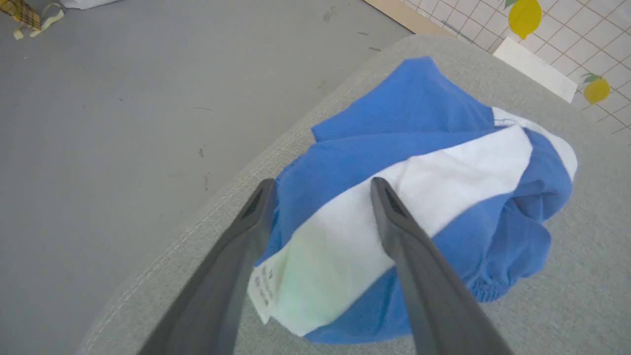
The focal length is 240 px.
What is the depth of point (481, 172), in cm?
13.5
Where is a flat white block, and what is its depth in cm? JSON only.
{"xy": [535, 68], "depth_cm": 61.0}
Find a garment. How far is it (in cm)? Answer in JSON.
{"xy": [419, 147], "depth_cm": 13.3}
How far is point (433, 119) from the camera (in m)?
0.161
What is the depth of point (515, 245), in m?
0.141
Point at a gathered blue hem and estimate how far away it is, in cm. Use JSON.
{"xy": [486, 291], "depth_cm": 14.3}
